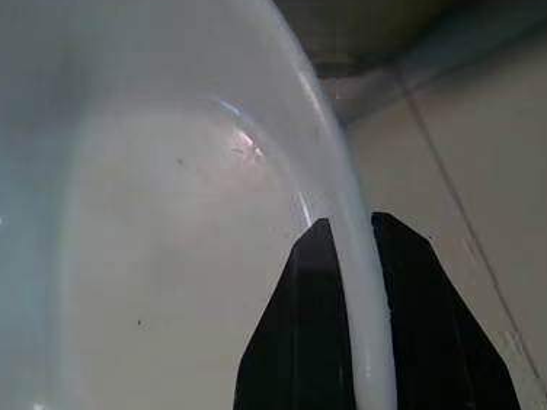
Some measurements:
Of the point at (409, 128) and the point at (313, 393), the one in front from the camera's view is the point at (313, 393).
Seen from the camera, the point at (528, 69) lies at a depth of 86.5 centimetres.
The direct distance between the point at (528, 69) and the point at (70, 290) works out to 86.7 centimetres.
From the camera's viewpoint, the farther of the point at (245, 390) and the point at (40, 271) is the point at (40, 271).
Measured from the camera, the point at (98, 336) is 14.7 centimetres away.
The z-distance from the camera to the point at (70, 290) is 15.2 centimetres.
